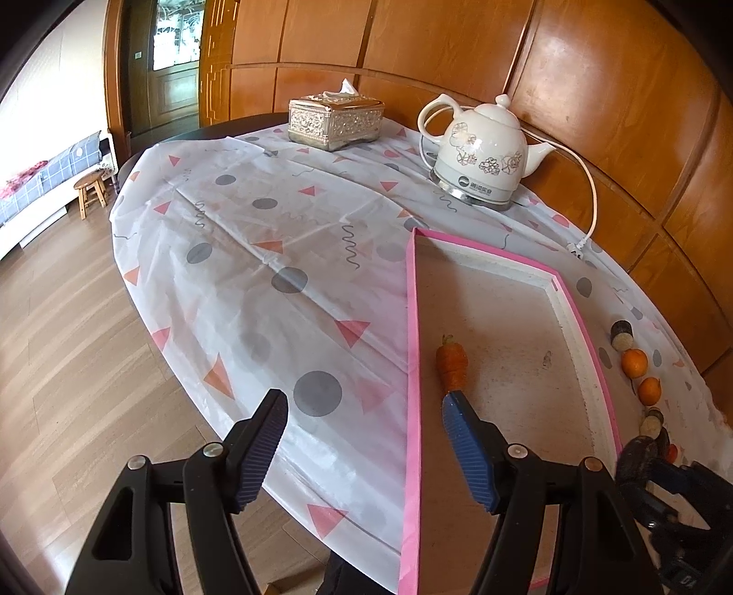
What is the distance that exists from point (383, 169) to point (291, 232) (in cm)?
22.6

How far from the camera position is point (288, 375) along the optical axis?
17.8 cm

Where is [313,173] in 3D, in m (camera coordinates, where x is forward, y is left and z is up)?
(0.368, 0.074, 0.212)

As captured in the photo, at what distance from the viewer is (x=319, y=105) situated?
0.385m

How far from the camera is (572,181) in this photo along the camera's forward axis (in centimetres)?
37.8

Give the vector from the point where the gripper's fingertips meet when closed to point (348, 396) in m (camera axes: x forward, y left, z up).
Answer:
(0.045, 0.010, -0.015)

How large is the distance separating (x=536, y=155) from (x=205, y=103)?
2.499m

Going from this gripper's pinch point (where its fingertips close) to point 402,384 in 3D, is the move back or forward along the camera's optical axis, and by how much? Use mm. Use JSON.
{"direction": "forward", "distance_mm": 57}

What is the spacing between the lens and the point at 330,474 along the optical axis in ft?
0.502

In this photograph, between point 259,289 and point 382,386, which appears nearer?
point 382,386

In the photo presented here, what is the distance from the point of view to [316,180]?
1.172ft

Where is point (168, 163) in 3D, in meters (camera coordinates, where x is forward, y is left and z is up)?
(0.332, 0.328, 0.260)

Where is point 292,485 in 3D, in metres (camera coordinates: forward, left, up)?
(0.156, 0.047, -0.108)

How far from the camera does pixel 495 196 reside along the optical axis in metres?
0.391

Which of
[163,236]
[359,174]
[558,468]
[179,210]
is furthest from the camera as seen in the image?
[359,174]

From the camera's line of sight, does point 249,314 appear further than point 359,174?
No

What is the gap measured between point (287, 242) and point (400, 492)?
0.233 m

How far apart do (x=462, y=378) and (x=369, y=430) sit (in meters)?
0.070

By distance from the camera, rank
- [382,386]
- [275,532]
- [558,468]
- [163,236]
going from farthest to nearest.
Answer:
[275,532]
[163,236]
[382,386]
[558,468]

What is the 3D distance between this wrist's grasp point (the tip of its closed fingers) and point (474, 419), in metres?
0.056

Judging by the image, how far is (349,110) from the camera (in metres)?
0.408

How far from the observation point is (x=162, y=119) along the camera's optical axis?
7.195 ft

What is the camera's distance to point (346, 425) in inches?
6.49

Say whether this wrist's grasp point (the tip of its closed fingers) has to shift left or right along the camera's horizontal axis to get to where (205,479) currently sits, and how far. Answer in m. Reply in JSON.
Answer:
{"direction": "left", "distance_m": 0.042}

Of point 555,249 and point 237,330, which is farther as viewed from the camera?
point 555,249

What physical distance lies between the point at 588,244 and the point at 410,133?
452 mm

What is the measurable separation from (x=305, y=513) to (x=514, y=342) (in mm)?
218
